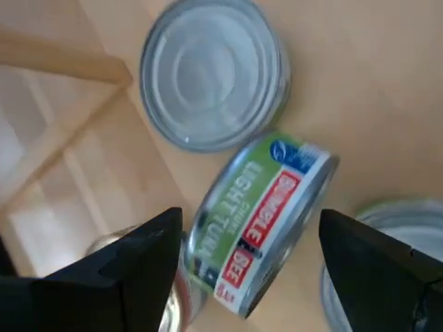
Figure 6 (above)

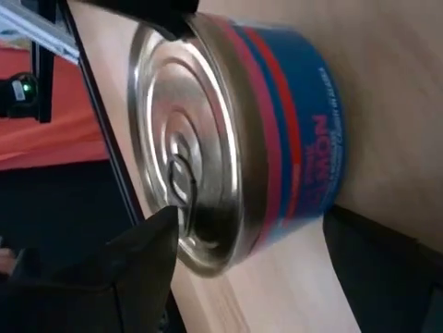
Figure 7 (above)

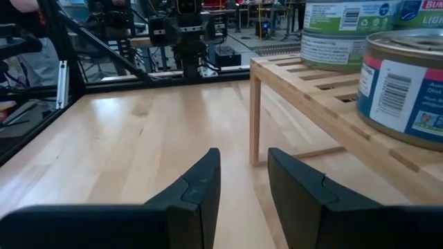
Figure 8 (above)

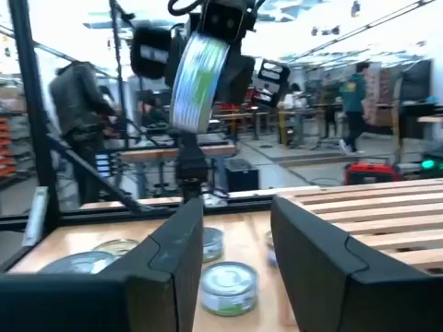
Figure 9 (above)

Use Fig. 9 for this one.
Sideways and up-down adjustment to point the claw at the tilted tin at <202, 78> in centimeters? 1.2 centimeters left and 3.2 centimeters up.
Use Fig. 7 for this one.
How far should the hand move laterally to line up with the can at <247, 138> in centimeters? Approximately 0.5 centimeters left.
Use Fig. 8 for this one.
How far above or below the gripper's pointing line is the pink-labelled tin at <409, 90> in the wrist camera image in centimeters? Looks like 3.3 centimeters up.
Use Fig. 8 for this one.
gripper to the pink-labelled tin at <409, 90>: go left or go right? For the pink-labelled tin at <409, 90>, it's right.
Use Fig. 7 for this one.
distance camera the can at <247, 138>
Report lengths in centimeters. It's roughly 7.7 centimeters from the lens.
